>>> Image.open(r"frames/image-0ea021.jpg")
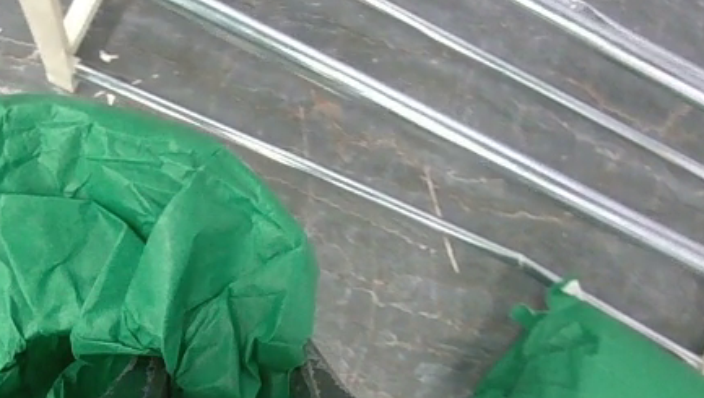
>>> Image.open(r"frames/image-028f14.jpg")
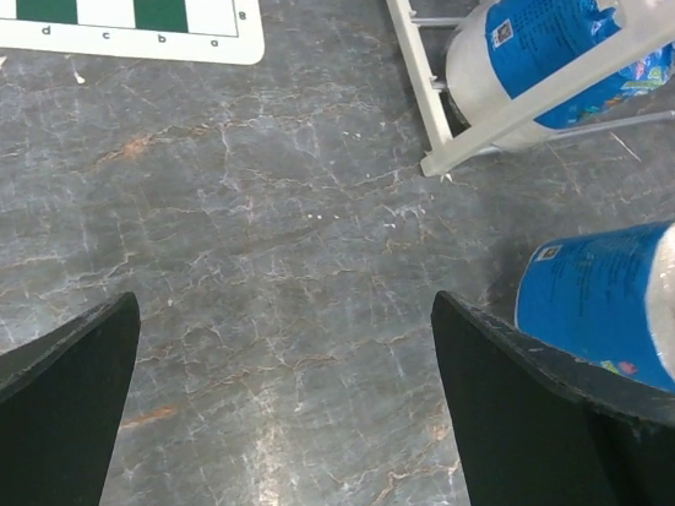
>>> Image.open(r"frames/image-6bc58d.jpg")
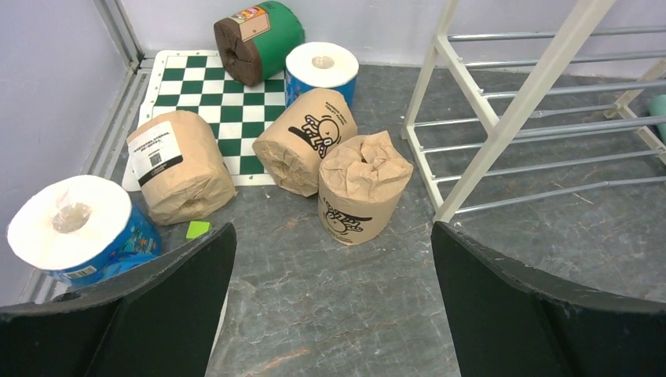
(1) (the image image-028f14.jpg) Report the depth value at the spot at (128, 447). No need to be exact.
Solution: The camera is 29 centimeters from the spot at (128, 447).
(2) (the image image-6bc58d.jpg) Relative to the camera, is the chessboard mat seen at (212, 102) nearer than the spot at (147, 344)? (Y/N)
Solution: N
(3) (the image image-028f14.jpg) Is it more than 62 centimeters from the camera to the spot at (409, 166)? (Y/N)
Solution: N
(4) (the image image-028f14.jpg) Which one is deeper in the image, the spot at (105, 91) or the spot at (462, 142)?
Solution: The spot at (462, 142), by depth.
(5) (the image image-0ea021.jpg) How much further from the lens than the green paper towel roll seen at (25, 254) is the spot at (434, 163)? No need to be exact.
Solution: I'd say 35 centimeters.
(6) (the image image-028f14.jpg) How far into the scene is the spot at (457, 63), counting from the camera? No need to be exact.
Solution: Roughly 41 centimeters.
